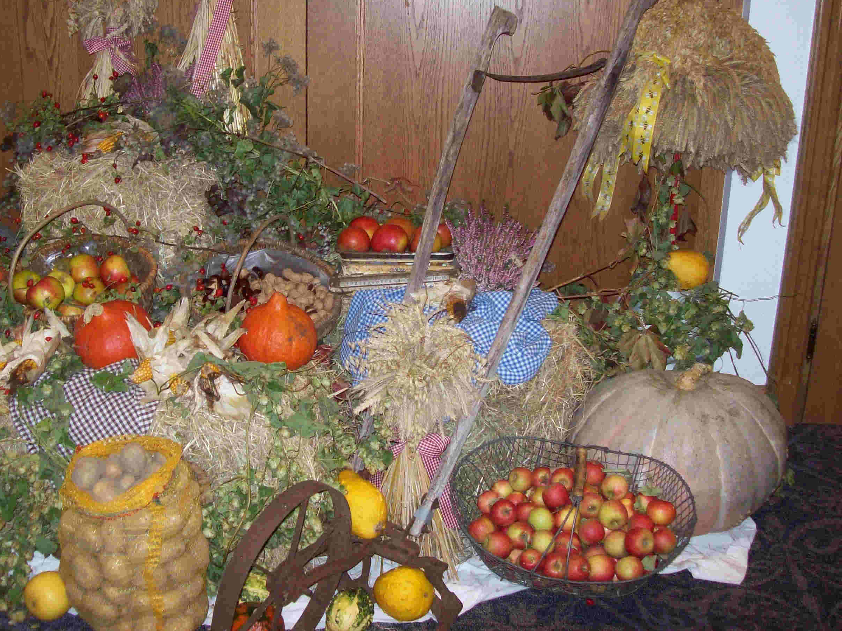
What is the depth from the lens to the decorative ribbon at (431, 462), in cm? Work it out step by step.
Edges: (449, 436), (449, 527)
Physical size across the line of sight ≈ 21.2 cm
Apparent size = 527 − 436 = 91 px
Focal length ≈ 1040 px
Depth = focal length × physical size / apparent size = 1040 × 21.2 / 91 = 242.3 cm
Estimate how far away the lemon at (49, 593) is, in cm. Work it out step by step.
Edges: (47, 571), (47, 621)
Physical size across the line of sight ≈ 11.2 cm
Apparent size = 621 − 571 = 50 px
Depth = focal length × physical size / apparent size = 1040 × 11.2 / 50 = 233.0 cm
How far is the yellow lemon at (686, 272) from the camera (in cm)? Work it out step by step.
Edges: (667, 267), (710, 267)
Physical size across the line of sight ≈ 12.2 cm
Apparent size = 710 − 667 = 43 px
Depth = focal length × physical size / apparent size = 1040 × 12.2 / 43 = 295.1 cm
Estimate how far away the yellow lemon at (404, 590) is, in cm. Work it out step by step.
Edges: (372, 592), (434, 592)
Physical size across the line of sight ≈ 13.9 cm
Apparent size = 434 − 372 = 62 px
Depth = focal length × physical size / apparent size = 1040 × 13.9 / 62 = 233.2 cm
